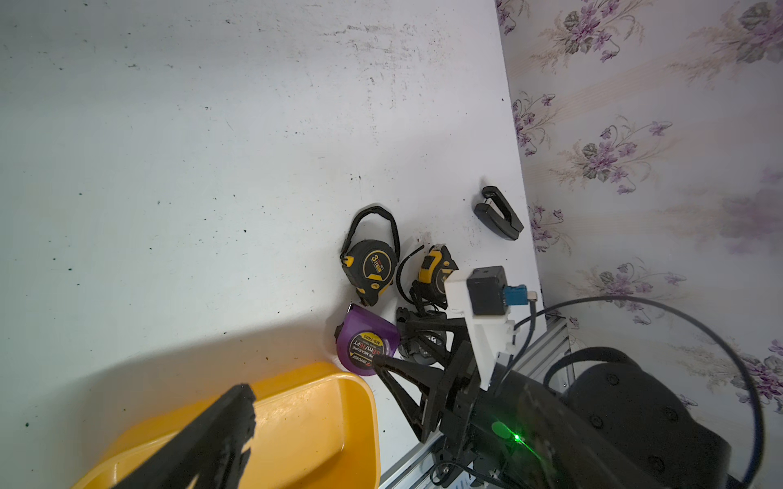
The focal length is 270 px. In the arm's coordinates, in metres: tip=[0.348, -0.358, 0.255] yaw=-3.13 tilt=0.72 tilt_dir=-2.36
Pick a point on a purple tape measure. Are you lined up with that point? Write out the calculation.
Purple tape measure: pixel (366, 343)
Spot straight below the gripper: (268, 292)
Offset right in the image ≈ 0.095 m
Offset up in the image ≈ -0.057 m
Image right, in the arm's axes = (cos(yaw), sin(yaw)) = (cos(-3.13), sin(-3.13)) = (-1.000, -0.012)
Image up, in the arm's axes = (-sin(yaw), cos(yaw)) = (0.012, -1.000)
Move = offset right * image right + offset up * image up = 0.095 * (-1.000, -0.012) + (-0.057) * (0.012, -1.000) = (-0.096, 0.056) m
New position = tip + move = (0.348, -0.358) + (-0.096, 0.056) = (0.252, -0.302) m
Length of the move = sqrt((-0.096)^2 + 0.056^2) = 0.111 m
Lined up (within 0.02 m)? 0.111 >= 0.02, so no
